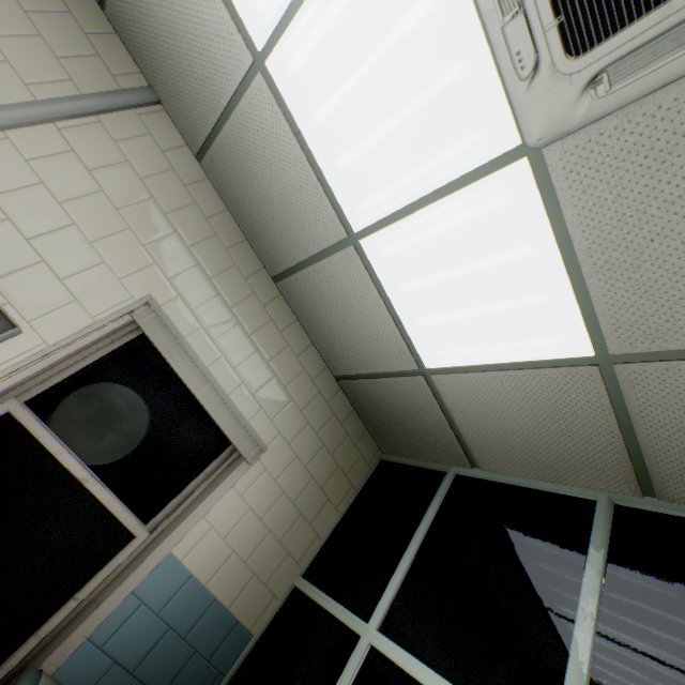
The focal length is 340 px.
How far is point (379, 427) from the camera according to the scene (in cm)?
310

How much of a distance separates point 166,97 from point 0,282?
1.56 meters

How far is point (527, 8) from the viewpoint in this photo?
1047mm

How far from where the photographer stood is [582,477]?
204 centimetres

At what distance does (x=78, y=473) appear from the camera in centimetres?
196

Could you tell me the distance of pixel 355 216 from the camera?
1.95 meters

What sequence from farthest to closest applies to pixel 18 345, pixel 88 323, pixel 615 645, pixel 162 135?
pixel 162 135, pixel 88 323, pixel 18 345, pixel 615 645

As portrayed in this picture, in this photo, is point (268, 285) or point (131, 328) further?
point (268, 285)

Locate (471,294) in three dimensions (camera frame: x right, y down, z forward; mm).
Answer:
(675, -249, 1793)

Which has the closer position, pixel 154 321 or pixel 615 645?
pixel 615 645

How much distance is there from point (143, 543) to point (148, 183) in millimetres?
2299

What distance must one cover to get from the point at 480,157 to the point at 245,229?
5.84 ft

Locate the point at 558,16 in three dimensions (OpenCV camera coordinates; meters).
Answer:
(0.64, -0.97, 1.02)

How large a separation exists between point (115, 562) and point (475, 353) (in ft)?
8.02

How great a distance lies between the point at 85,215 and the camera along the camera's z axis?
2033 mm

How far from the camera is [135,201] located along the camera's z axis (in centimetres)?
222

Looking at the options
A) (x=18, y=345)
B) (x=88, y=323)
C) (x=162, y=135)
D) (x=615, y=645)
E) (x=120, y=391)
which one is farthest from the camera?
(x=162, y=135)

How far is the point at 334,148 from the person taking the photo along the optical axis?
1782mm

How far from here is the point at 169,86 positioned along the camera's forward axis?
7.32 ft

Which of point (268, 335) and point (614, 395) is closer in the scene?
point (614, 395)

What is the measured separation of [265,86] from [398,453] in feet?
9.45

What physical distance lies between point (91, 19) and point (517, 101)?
106 inches

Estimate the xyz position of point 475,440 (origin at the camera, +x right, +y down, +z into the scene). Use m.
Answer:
(0.94, 0.69, 2.42)
